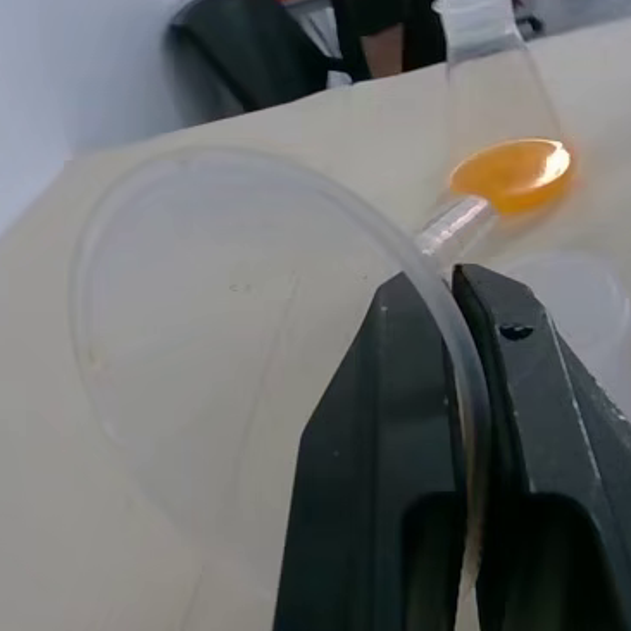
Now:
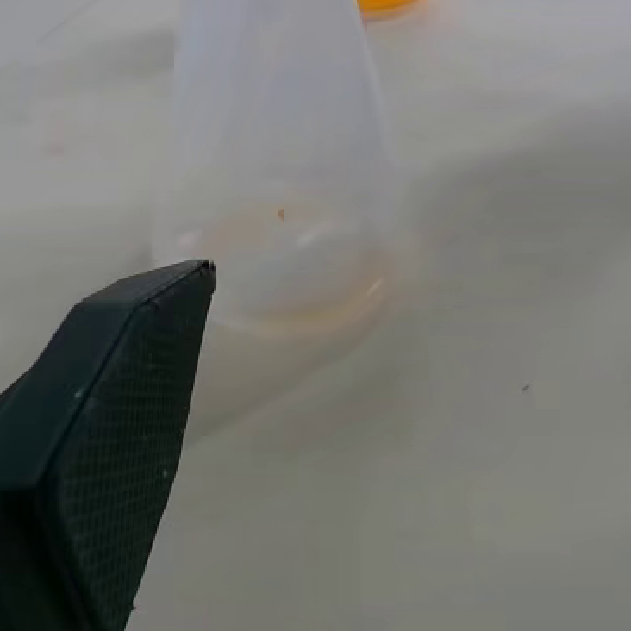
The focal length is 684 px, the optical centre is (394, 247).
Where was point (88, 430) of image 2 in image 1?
on the gripper
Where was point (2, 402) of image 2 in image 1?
on the gripper
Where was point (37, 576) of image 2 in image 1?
on the gripper
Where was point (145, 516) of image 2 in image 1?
on the gripper
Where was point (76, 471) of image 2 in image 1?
on the gripper
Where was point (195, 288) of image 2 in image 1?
on the gripper
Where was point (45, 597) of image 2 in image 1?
on the gripper
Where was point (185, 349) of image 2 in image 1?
on the gripper
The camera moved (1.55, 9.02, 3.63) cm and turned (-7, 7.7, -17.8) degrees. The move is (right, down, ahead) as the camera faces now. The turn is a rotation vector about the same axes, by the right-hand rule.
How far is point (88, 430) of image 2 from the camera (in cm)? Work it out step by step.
In image 1: it moves with the camera, so can't triangulate
Estimated depth ≈ 6.2 cm
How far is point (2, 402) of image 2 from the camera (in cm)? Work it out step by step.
In image 1: it moves with the camera, so can't triangulate
Estimated depth ≈ 6.4 cm
